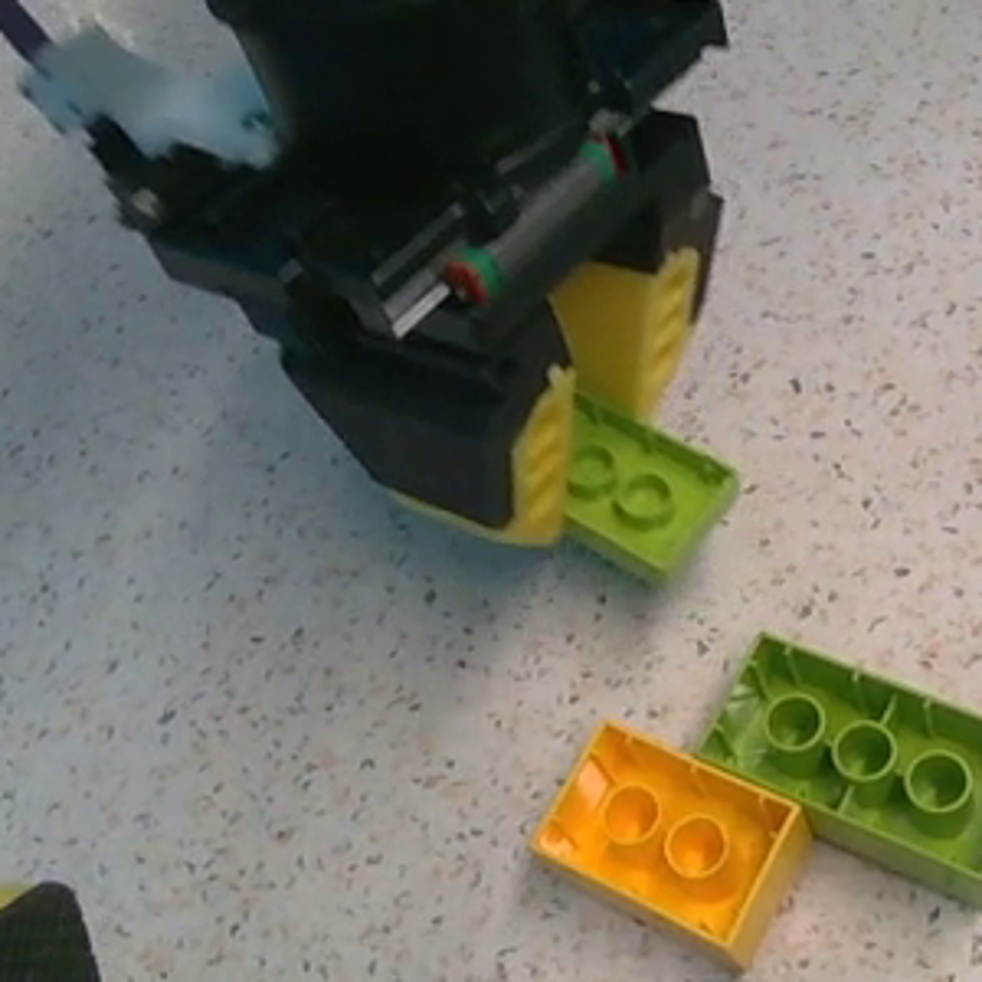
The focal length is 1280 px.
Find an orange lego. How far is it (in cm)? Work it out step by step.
Pixel: (679, 842)
Endpoints: (571, 783), (783, 895)
Size in the image = √((783 − 571)² + (895 − 783)²) = 240 px
Physical size ≈ 5.0 cm
Distance from the camera = focal length × physical size / size in the image = 1280 × 5.0 / 240 = 26.7 cm
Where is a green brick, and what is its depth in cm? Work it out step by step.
Pixel: (905, 777)
Endpoints: (839, 842), (899, 689)
Size in the image = √((899 − 839)² + (842 − 689)²) = 164 px
Physical size ≈ 3.4 cm
Distance from the camera = focal length × physical size / size in the image = 1280 × 3.4 / 164 = 26.5 cm
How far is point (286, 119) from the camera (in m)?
0.22
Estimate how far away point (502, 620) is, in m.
0.32
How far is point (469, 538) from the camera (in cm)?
33.7
